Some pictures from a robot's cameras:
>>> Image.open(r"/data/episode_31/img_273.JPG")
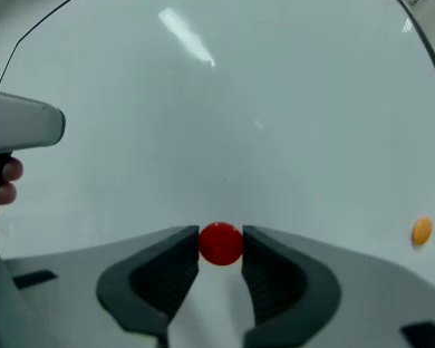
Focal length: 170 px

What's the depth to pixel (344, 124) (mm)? Around 125 millimeters.
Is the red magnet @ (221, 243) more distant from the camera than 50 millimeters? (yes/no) Yes.
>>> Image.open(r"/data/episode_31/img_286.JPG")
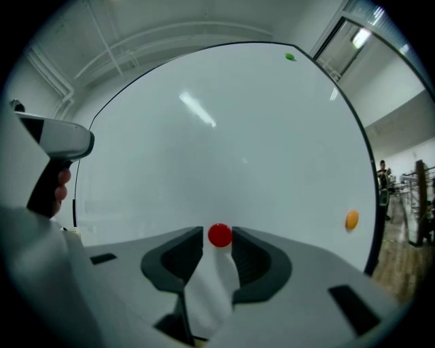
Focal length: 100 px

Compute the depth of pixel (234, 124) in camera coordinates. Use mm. Around 139 millimeters.
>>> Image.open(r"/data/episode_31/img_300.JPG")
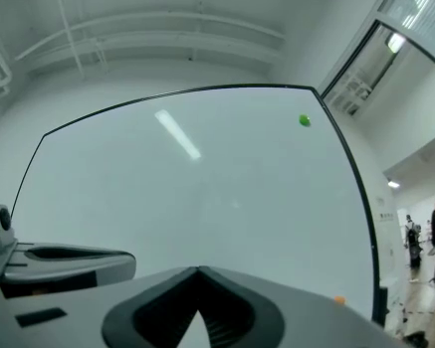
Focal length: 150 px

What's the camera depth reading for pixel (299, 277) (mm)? Around 199 millimeters.
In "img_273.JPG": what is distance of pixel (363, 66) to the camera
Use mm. Around 119 millimeters.
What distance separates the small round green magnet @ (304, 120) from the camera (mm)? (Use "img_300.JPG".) Around 347 millimeters.
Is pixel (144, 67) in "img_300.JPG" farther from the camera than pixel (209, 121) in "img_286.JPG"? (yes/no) Yes.
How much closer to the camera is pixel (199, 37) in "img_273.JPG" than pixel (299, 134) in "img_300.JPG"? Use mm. 183 millimeters.
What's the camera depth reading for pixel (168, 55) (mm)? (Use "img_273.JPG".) Around 156 millimeters.
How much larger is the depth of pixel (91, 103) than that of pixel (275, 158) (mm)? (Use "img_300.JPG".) Around 775 millimeters.
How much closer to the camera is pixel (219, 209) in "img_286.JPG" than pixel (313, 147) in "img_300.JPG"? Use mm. 192 millimeters.
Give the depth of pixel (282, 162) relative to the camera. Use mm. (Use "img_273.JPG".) Around 135 millimeters.
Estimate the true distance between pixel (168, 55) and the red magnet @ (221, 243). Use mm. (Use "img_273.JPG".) Around 193 millimeters.
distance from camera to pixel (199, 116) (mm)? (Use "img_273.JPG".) Around 148 millimeters.
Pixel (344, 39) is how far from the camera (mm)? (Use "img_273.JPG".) Around 121 millimeters.
